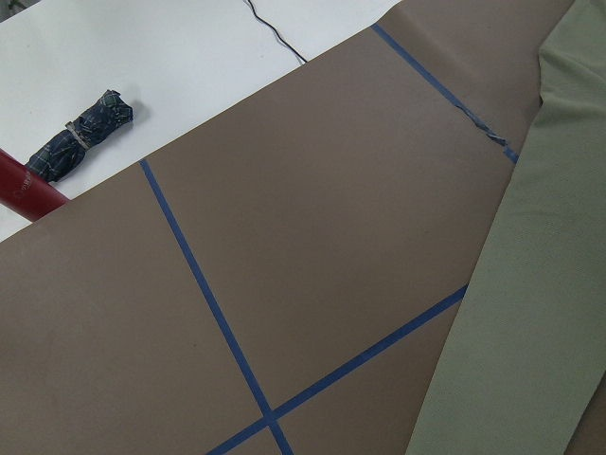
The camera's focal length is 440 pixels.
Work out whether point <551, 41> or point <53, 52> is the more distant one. Of point <551, 41> and point <53, 52>, the more remote from the camera is point <53, 52>.
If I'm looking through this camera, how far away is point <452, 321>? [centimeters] From where the picture was taken, point <452, 321> is about 46.9 cm away.
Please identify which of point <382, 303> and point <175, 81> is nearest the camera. Between point <175, 81> and point <382, 303>, the nearer to the camera turns out to be point <382, 303>.
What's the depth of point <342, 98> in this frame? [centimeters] The distance from the camera to point <342, 98> comes out to 61.7 cm.
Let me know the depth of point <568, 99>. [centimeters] As far as I can tell, point <568, 99> is 55.2 cm from the camera.
